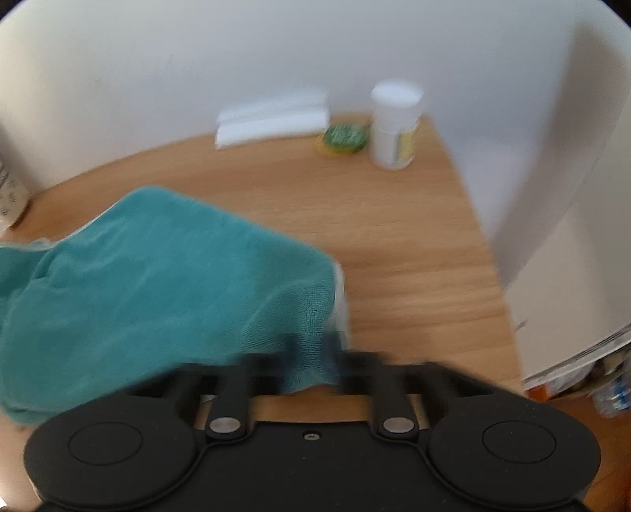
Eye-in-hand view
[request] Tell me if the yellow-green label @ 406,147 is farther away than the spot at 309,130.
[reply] No
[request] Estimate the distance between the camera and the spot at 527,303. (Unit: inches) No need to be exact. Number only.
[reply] 13
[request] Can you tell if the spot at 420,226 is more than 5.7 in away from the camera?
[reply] Yes
